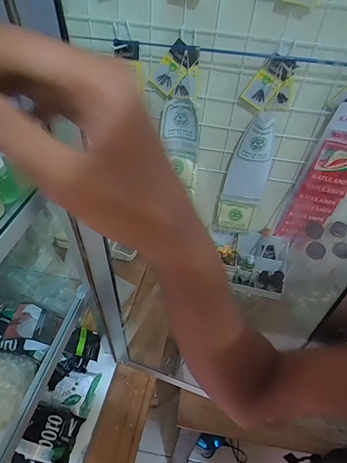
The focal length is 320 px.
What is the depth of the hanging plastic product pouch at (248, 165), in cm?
75.1
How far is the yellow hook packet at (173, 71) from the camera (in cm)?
60.4
